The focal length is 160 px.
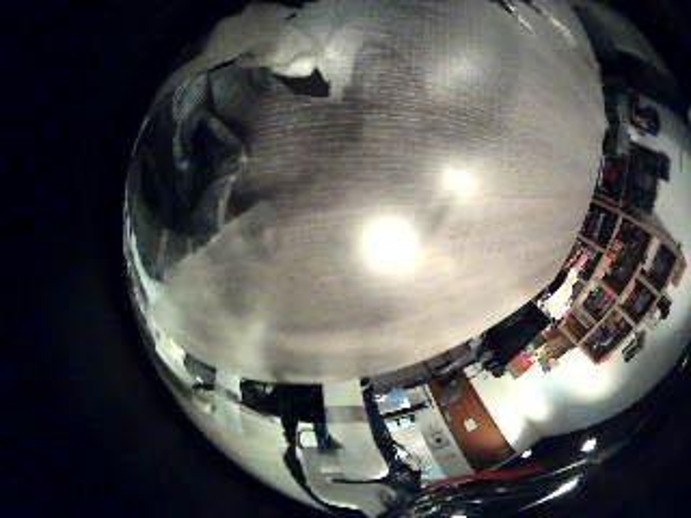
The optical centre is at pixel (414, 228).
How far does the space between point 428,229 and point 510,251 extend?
0.118 metres

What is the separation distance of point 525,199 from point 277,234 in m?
0.210

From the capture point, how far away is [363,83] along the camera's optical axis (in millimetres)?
64

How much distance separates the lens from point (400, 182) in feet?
0.316

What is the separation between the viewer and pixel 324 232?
94 millimetres

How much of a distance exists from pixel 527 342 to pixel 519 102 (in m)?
2.798

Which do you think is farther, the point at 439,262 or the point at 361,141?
the point at 439,262

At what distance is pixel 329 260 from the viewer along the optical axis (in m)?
0.103

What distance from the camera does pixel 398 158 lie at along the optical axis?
90 millimetres

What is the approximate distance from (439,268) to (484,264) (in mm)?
57

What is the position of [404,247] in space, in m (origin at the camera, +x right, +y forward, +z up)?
(-0.007, 0.118, -0.014)

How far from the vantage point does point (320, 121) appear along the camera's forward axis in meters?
0.067

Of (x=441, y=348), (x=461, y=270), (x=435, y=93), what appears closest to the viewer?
(x=435, y=93)

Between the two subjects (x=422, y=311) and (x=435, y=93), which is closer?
(x=435, y=93)

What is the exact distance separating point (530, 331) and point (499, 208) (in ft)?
8.856

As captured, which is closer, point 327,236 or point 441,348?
point 327,236

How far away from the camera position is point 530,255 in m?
0.197

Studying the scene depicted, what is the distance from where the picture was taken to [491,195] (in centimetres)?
12.4

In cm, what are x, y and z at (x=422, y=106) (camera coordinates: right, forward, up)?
(0.4, 8.0, 7.0)

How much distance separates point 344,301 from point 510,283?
0.221 meters

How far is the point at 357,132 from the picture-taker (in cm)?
7.6

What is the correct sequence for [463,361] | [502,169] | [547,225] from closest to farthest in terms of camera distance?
[502,169] → [547,225] → [463,361]

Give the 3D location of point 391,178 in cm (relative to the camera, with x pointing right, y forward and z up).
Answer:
(-1.4, 9.3, 3.0)
